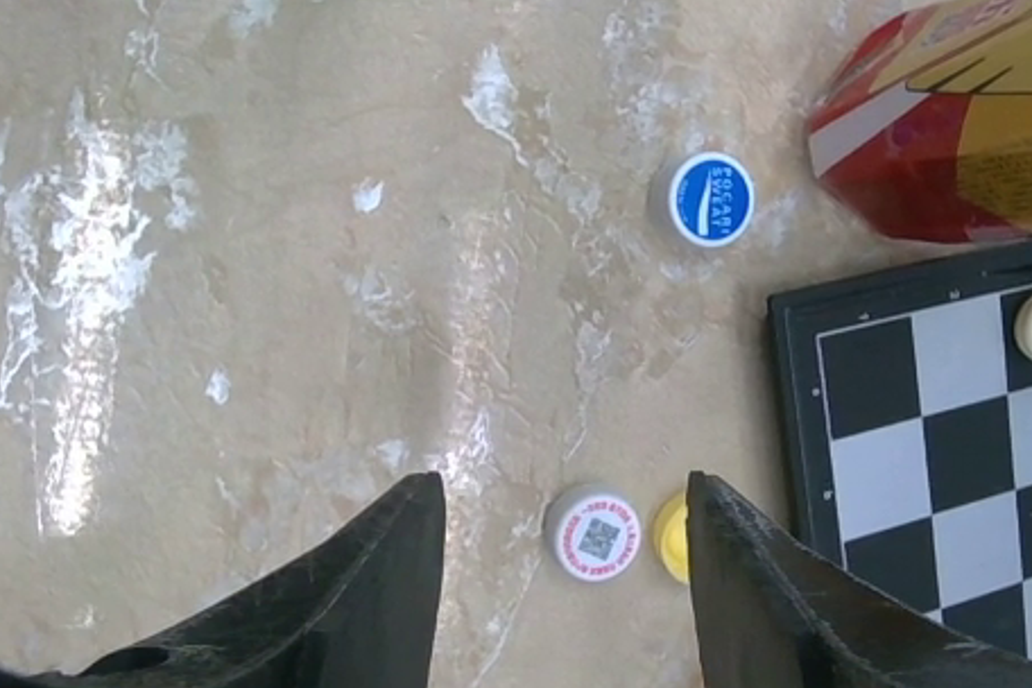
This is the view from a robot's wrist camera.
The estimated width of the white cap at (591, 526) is 28 mm.
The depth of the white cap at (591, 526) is 284 mm.
